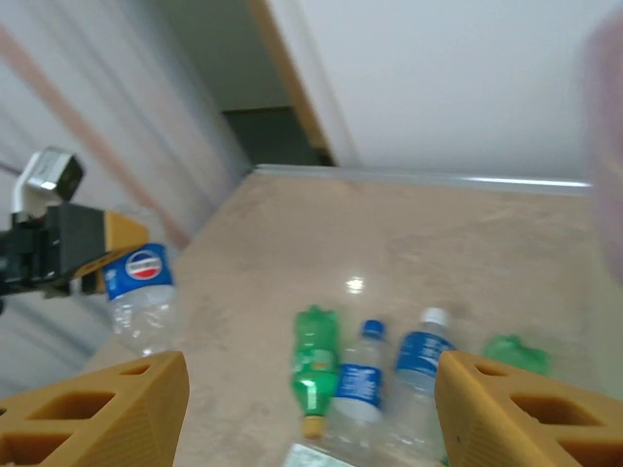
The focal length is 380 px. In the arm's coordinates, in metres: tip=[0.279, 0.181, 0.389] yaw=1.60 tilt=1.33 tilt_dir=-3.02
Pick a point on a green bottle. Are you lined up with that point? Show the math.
Green bottle: at (314, 366)
Going straight down, the gripper lands: below the picture
Offset right in the picture ~ -0.125 m
Offset up in the picture ~ 0.188 m
Picture right, in the arm's axes = (cos(yaw), sin(yaw)) = (cos(1.60), sin(1.60)) = (-0.029, 1.000)
Picture up, in the arm's axes = (-sin(yaw), cos(yaw)) = (-1.000, -0.029)
Move = offset right * picture right + offset up * picture up = -0.125 * (-0.029, 1.000) + 0.188 * (-1.000, -0.029) = (-0.184, -0.130) m
Target = tip + move = (0.279, 0.181) + (-0.184, -0.130) = (0.095, 0.051) m
Distance to move = sqrt((-0.184)**2 + (-0.130)**2) = 0.225 m
Lined up (within 0.02 m)? 0.225 >= 0.02, so no
